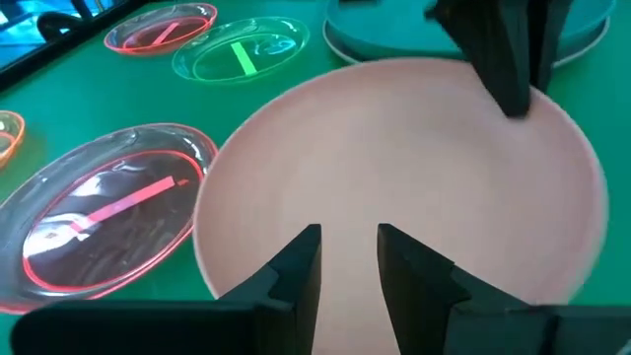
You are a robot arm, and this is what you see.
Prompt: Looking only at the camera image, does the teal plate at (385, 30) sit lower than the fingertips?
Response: No.

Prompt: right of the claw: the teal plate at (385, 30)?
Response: yes

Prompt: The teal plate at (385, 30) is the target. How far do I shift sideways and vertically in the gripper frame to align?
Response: Go 5.9cm to the right and 9.1cm up.

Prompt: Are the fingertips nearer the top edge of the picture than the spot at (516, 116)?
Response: No.

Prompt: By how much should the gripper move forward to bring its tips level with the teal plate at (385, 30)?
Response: 27.1cm from the fingertips.

